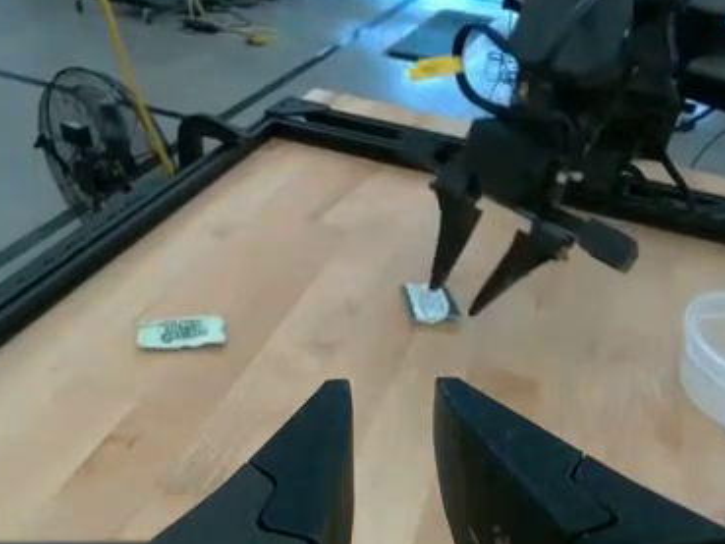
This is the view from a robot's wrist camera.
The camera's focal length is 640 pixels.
1. Estimate the distance between the camera and pixel [712, 468].
39.9 centimeters.
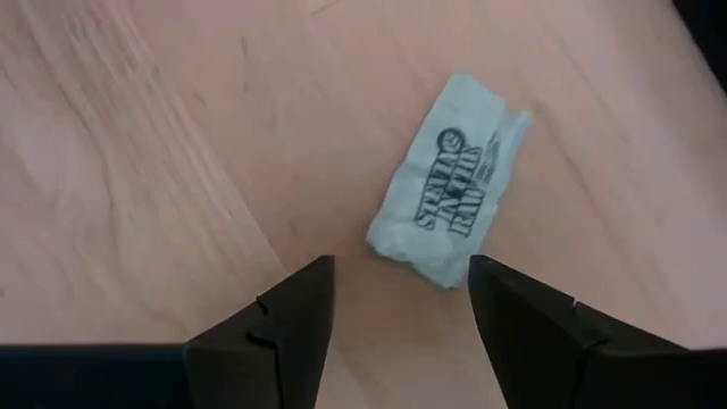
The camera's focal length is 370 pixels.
2. Estimate the distance between the camera and pixel [544, 88].
11.7 centimeters.
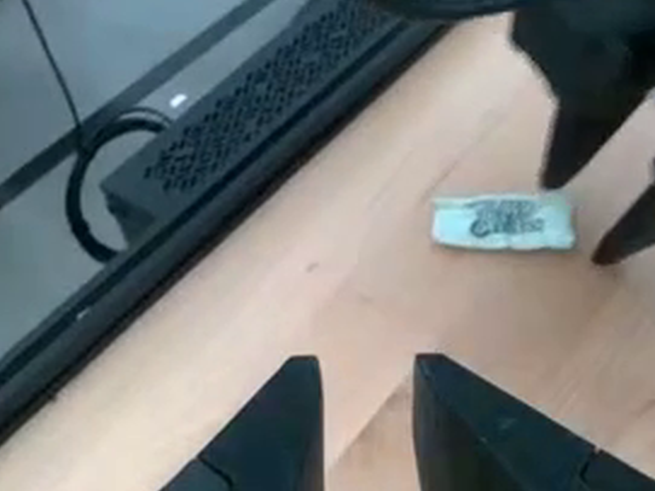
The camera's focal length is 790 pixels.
3. Estimate the distance between the camera and pixel [334, 230].
36.3 centimeters.
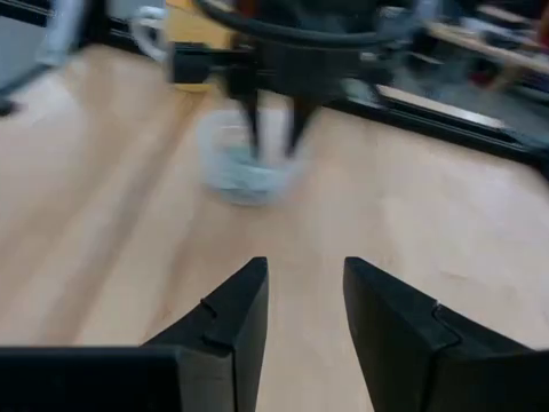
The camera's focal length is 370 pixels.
4. Estimate the distance between the camera and pixel [535, 343].
31.4 centimeters.
